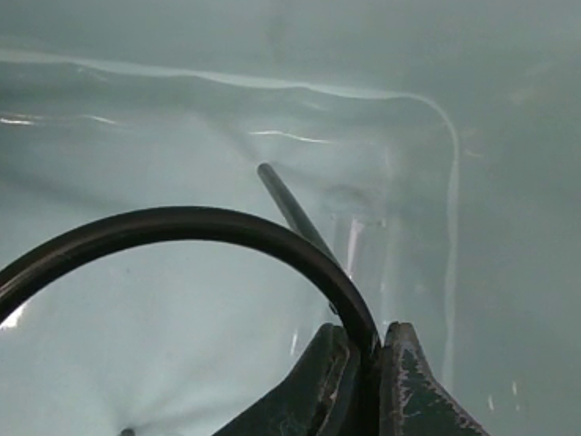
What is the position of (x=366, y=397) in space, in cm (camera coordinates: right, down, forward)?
(1.2, 2.9, 10.9)

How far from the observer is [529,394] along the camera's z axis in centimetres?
18.3

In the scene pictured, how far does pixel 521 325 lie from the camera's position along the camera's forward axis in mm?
189

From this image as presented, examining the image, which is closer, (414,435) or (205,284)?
(414,435)

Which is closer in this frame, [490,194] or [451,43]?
[451,43]

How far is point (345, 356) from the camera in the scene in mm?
117

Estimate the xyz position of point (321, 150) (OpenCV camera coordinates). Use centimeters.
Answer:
(1.3, -2.6, 26.0)

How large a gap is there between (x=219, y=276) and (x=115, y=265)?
0.116 ft

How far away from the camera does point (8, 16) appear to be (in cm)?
18.4

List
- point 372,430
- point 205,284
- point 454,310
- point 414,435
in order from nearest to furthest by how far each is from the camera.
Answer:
point 414,435, point 372,430, point 454,310, point 205,284

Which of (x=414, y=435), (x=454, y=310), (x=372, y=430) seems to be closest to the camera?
(x=414, y=435)

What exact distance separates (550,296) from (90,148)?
16.2 centimetres

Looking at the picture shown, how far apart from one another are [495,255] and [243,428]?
0.456ft

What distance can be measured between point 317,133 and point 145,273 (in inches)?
3.14

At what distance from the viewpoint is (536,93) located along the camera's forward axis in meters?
0.175

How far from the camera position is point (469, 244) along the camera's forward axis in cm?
22.3

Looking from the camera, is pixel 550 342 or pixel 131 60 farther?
pixel 131 60

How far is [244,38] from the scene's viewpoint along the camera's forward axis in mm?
187

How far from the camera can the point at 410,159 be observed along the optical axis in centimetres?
25.4

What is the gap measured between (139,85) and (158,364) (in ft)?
0.319

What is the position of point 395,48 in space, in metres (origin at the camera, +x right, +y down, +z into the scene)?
(0.029, -0.046, 0.183)

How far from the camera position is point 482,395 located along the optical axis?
0.210 meters

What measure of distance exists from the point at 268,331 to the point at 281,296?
0.54 inches
